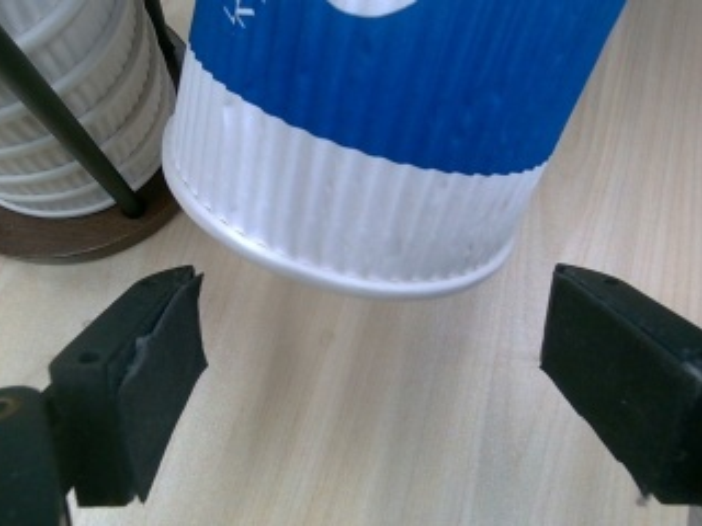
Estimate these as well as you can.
(1) Camera distance of the cup at (378, 141)? Give it in cm.
Solution: 6.5 cm
